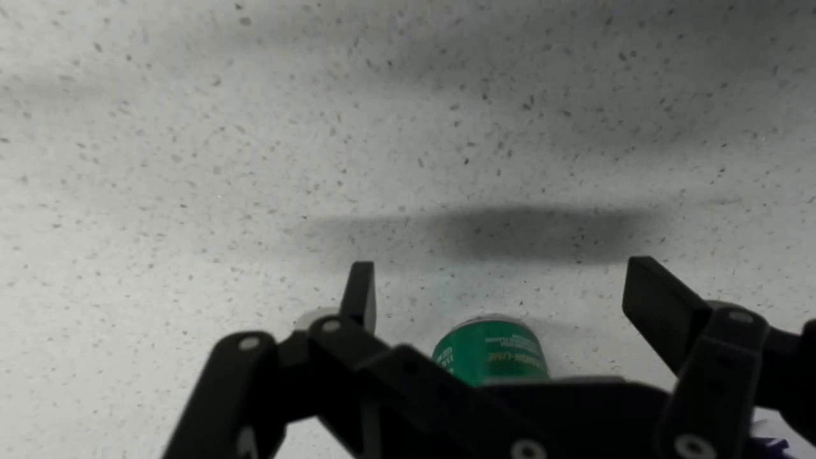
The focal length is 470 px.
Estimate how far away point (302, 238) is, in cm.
19.9
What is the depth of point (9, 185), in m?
0.177
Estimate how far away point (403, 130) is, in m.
0.172
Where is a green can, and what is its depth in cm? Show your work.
Location: (488, 351)
Opposite edges: (432, 354), (541, 347)
Size in the image = √((541 − 432)² + (354 − 347)²) = 109 px
Real size ≈ 5.3 cm
Depth = focal length × real size ÷ size in the image = 470 × 5.3 ÷ 109 = 22.9 cm
